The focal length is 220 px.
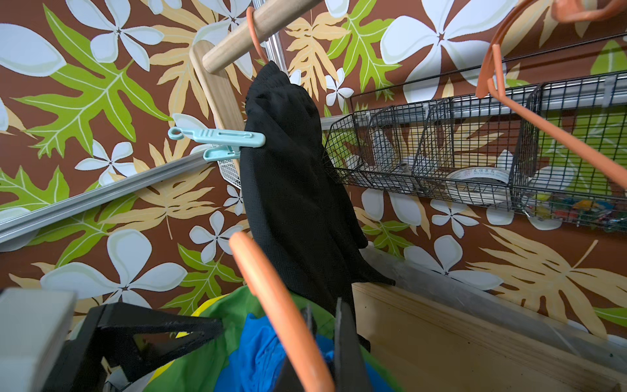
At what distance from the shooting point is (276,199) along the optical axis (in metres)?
0.208

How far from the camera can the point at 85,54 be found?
436mm

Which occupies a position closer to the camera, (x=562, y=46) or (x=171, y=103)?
(x=562, y=46)

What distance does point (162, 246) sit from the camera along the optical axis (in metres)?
0.573

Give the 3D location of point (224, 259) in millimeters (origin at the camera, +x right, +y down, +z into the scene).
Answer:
(-277, 189, 693)

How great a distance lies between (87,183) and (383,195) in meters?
0.699

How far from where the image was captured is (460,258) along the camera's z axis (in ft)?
1.743

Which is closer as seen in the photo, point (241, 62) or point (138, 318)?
point (138, 318)

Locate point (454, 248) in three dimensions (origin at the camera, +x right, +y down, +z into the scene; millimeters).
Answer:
(344, 120, 532)

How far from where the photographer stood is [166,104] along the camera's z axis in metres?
0.534

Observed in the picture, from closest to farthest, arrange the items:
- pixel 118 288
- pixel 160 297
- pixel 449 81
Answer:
pixel 449 81 → pixel 118 288 → pixel 160 297

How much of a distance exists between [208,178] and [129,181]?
0.583ft

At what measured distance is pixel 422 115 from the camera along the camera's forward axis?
1.398 feet

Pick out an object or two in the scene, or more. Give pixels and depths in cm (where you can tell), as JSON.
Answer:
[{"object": "mint clothespin", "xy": [221, 137], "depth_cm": 18.3}, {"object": "hanger", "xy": [271, 288]}]

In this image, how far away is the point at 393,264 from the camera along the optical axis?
0.632 m

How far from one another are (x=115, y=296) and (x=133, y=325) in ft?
1.725

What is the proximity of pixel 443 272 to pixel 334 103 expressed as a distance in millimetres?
518

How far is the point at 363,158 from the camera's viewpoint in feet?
1.972
